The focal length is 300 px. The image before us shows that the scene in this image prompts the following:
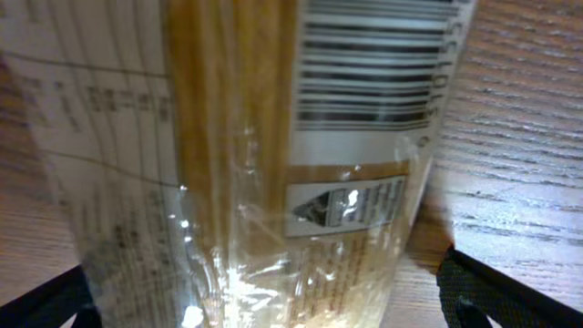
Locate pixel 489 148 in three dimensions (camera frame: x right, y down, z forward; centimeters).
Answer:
(5.2, -0.4, 7.7)

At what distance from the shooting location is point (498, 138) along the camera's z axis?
2.98 inches

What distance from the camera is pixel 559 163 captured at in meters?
0.078

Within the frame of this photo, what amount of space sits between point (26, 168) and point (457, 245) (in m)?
0.132

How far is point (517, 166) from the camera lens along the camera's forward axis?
0.259ft

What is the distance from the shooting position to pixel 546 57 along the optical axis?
0.219 feet

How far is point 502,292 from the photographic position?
68mm

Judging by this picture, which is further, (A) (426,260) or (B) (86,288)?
(A) (426,260)

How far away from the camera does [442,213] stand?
0.284ft

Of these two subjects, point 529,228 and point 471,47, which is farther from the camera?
point 529,228

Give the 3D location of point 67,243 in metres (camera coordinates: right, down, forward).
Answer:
(-0.076, 0.027, 0.098)

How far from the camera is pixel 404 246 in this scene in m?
0.093

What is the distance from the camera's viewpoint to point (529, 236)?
8.9cm

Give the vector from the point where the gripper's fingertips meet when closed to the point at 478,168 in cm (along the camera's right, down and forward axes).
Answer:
(5.2, -3.3, -1.6)

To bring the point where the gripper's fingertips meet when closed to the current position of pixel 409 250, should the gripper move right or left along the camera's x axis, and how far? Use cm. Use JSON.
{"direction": "right", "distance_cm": 3.8}

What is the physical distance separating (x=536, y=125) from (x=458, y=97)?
0.022m

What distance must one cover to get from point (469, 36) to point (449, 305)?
0.073 metres

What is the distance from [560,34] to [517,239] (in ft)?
0.192

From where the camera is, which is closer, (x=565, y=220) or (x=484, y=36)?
(x=484, y=36)

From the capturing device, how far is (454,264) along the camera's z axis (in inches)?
3.30

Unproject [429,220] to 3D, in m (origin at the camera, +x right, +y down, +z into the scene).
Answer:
(0.041, 0.016, 0.088)

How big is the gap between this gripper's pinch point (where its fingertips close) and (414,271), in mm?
41

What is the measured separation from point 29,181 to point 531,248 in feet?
0.509
